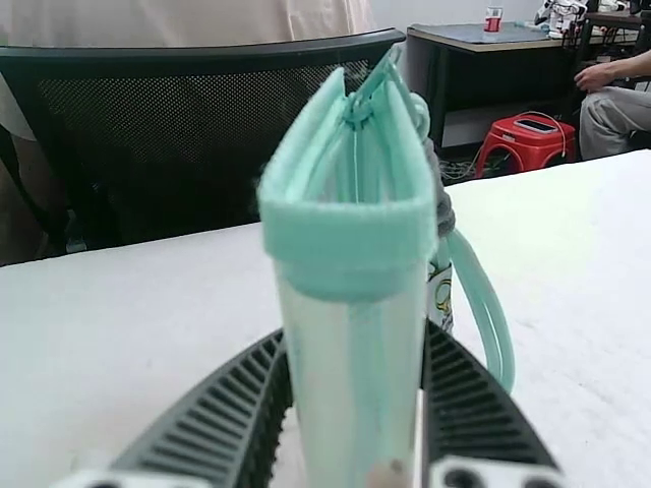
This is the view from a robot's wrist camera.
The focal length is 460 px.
Guess how far the spot at <253, 334> is from the lens.
35.8 cm
Guess how far the spot at <113, 450> is from the lens.
28.0 cm
Guess how far the spot at <646, 439> is from the lens.
28.5 cm
